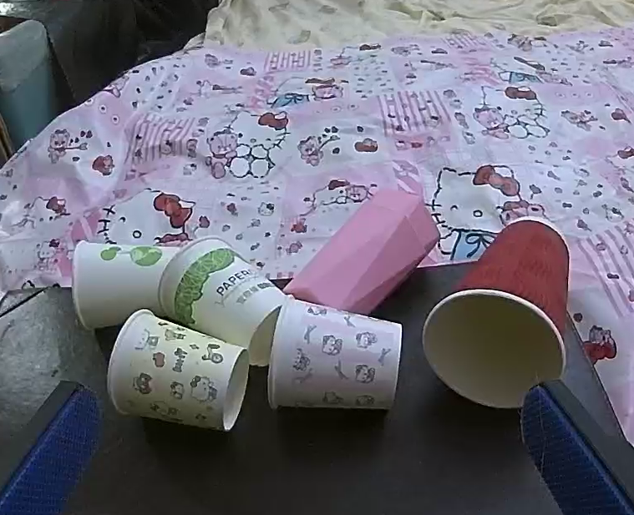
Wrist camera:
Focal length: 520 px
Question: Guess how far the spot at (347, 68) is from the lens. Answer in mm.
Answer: Close to 789 mm.

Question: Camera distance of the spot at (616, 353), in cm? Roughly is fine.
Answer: I'd say 31 cm.

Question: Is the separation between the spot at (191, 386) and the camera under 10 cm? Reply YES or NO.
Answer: NO

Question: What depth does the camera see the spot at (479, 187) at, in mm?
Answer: I'd estimate 489 mm.

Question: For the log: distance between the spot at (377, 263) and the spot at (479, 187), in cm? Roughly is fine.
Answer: They're about 19 cm apart.

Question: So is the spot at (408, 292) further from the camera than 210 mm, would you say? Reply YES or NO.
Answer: YES

